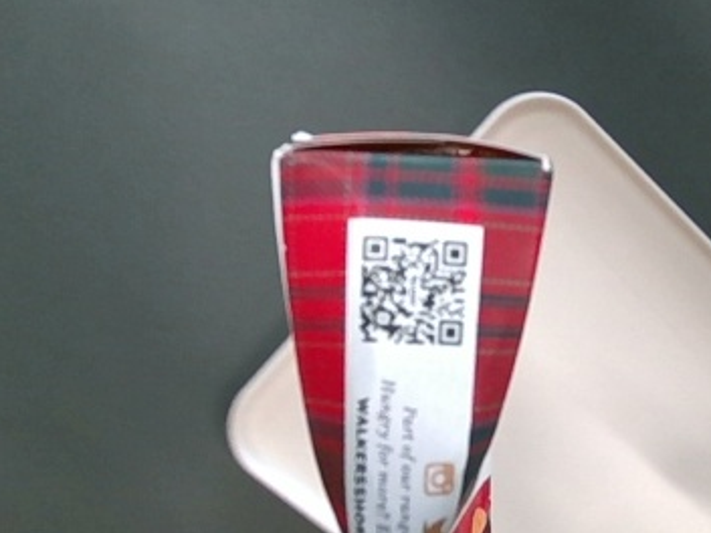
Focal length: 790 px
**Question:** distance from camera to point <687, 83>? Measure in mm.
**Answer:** Its depth is about 416 millimetres.

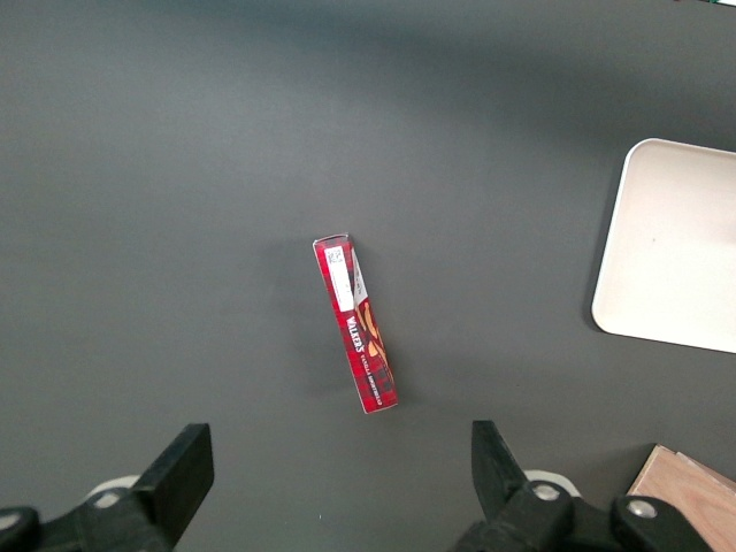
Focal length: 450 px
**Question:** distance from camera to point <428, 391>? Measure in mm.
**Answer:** Its depth is about 629 millimetres.

